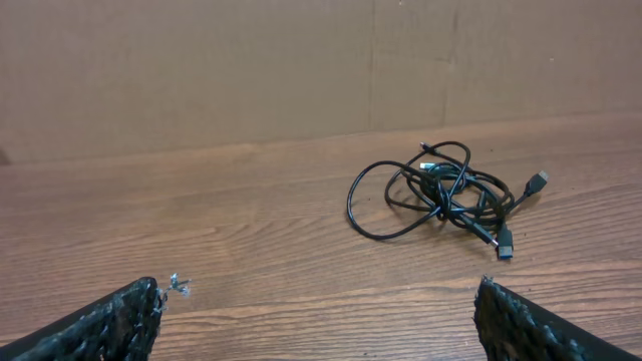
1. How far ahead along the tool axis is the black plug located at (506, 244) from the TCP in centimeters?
19.9 centimetres
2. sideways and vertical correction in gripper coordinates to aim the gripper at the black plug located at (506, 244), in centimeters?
18.9 centimetres to the right and 13.1 centimetres down
